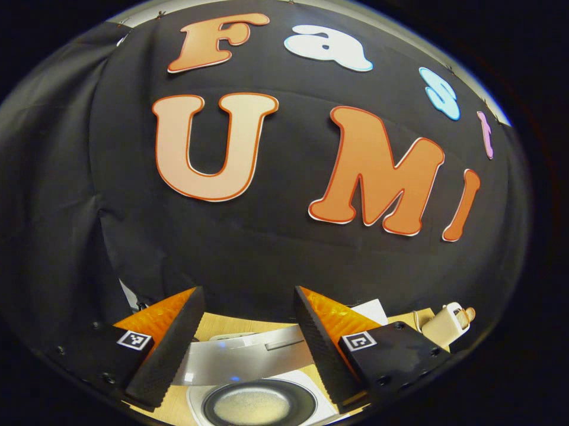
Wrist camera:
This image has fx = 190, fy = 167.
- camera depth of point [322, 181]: 412 millimeters
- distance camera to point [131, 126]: 371 millimeters
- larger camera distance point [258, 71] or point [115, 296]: point [115, 296]
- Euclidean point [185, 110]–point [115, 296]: 898 millimeters
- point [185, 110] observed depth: 357 millimeters
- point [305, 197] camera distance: 428 millimeters
